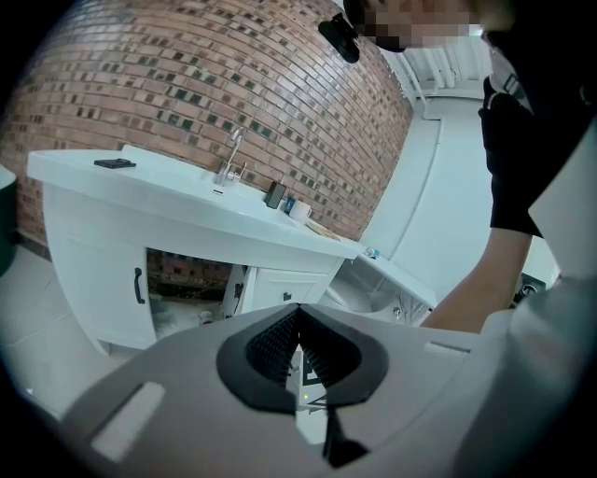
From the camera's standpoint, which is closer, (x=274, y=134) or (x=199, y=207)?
(x=199, y=207)

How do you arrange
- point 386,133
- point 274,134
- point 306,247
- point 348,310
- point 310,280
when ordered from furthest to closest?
point 386,133 → point 348,310 → point 274,134 → point 310,280 → point 306,247

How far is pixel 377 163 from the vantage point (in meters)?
1.082

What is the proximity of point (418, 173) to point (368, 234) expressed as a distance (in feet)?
2.582

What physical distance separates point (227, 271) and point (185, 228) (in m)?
0.672

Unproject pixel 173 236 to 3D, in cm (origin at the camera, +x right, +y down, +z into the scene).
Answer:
(-25.7, 0.0, 23.5)

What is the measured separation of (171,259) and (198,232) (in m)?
0.641

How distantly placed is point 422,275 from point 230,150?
1544 mm

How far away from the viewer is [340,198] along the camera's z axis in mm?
1053

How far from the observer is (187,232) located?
0.806ft

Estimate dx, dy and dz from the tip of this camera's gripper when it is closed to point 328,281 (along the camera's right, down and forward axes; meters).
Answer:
(0.120, 0.138, 0.471)

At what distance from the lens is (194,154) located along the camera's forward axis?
0.499 meters

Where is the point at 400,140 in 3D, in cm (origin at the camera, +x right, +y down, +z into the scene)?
(105.1, -99.7, 109.9)

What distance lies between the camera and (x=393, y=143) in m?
1.069

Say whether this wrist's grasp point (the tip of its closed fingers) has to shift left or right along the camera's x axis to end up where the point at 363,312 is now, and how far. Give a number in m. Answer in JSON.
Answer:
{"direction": "right", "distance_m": 0.383}

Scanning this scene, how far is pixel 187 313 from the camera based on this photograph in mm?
505

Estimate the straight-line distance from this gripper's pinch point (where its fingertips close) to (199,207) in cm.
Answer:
23.3

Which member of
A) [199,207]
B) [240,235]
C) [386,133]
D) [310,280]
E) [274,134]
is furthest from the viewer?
[386,133]

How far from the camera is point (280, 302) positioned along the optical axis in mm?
486

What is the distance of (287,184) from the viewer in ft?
2.622

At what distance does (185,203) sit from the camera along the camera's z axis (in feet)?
0.644

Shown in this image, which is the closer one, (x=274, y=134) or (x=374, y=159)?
(x=274, y=134)

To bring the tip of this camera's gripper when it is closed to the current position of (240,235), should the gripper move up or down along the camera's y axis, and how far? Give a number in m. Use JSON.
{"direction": "up", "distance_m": 0.056}

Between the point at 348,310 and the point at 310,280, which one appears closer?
the point at 310,280

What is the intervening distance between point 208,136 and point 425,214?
1583 mm

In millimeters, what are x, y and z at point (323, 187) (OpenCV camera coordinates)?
(167, -341, 928)

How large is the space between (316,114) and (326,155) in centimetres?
25.8
